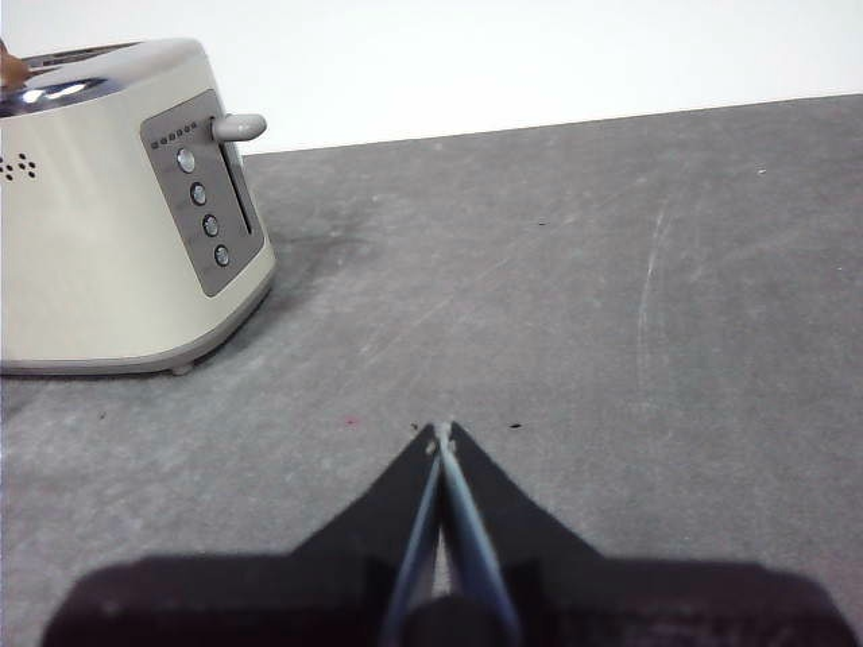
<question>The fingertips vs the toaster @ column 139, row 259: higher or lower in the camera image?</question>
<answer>lower</answer>
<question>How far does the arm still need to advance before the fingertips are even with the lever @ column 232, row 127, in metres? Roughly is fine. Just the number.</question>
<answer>0.28</answer>
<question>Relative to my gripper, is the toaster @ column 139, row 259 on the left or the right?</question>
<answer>left</answer>
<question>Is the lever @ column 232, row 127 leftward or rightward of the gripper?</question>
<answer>left</answer>
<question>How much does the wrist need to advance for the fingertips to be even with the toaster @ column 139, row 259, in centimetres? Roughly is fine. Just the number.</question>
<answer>23</answer>
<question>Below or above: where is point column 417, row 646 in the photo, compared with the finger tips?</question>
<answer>below</answer>
